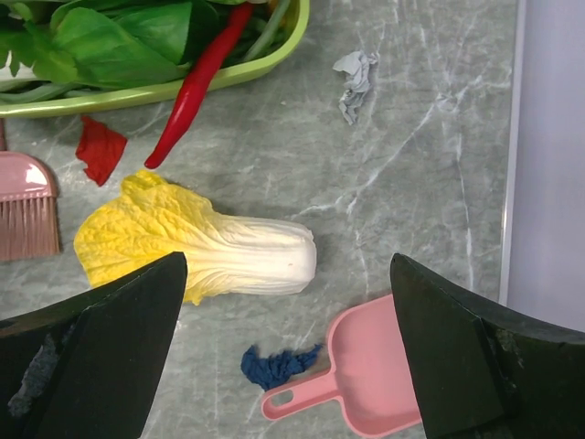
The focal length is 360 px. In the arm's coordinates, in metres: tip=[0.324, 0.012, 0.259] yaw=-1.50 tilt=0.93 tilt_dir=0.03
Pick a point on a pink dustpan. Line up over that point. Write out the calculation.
Pink dustpan: pixel (368, 379)
Spot straight below the gripper: (284, 248)
Gap right in the image: about 0.095 m
Gap up in the image: about -0.147 m
Image right, in the arm's axes = (cos(yaw), sin(yaw)) = (cos(-1.50), sin(-1.50)) = (0.071, -0.997)
Image up, in the arm's axes = (-sin(yaw), cos(yaw)) = (0.997, 0.071)
Move = gap right * image right + gap up * image up = 0.095 * (0.071, -0.997) + (-0.147) * (0.997, 0.071) = (-0.140, -0.105) m
Target = tip + move = (0.324, 0.012) + (-0.140, -0.105) = (0.184, -0.093) m
Length of the move = sqrt((-0.140)^2 + (-0.105)^2) = 0.175 m
Lined up already (within 0.02 m)? 0.175 >= 0.02, so no
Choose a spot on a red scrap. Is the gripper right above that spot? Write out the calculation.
Red scrap: pixel (102, 145)
Spot straight below the gripper: (284, 248)
Gap right in the image: about -0.197 m
Gap up in the image: about 0.107 m
Image right, in the arm's axes = (cos(yaw), sin(yaw)) = (cos(-1.50), sin(-1.50)) = (0.071, -0.997)
Image up, in the arm's axes = (-sin(yaw), cos(yaw)) = (0.997, 0.071)
Move = gap right * image right + gap up * image up = -0.197 * (0.071, -0.997) + 0.107 * (0.997, 0.071) = (0.093, 0.204) m
Target = tip + move = (0.324, 0.012) + (0.093, 0.204) = (0.417, 0.216) m
Length of the move = sqrt(0.093^2 + 0.204^2) = 0.224 m
Lined up (within 0.02 m)? 0.224 >= 0.02, so no
